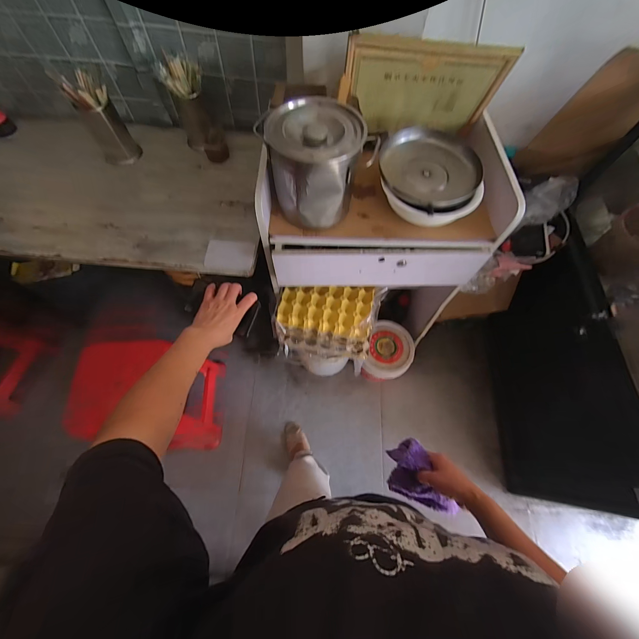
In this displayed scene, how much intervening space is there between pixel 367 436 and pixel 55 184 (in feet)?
4.800

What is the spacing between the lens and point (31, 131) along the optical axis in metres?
1.015

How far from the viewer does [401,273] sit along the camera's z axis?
0.807m

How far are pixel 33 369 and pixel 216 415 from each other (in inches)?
35.17

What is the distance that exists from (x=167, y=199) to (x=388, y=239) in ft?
2.249

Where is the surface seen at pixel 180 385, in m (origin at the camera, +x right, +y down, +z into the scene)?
(-0.185, 0.089, 0.381)

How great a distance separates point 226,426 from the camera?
128.5 cm

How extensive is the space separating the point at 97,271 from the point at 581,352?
242.1cm

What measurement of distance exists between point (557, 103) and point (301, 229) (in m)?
0.920

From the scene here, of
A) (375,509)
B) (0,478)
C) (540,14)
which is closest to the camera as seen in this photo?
(375,509)

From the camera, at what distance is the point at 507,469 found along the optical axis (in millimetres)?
1233

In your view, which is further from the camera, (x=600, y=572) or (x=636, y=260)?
(x=600, y=572)

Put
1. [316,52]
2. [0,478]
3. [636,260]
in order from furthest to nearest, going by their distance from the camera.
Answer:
[0,478] → [636,260] → [316,52]

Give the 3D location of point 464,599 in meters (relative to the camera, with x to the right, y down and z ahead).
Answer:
(0.093, 0.178, 0.182)

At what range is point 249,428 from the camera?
1.291 meters

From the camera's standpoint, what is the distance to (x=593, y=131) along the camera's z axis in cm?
93.4

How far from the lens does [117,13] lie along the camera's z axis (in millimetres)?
769

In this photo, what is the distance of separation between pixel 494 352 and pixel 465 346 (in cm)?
19.1

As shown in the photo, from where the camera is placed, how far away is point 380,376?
1.190m

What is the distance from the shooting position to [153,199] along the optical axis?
88.0 cm

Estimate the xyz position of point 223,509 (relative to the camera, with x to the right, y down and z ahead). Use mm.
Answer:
(-381, 754, 1134)

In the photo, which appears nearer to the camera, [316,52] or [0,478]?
[316,52]

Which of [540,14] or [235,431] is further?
[235,431]
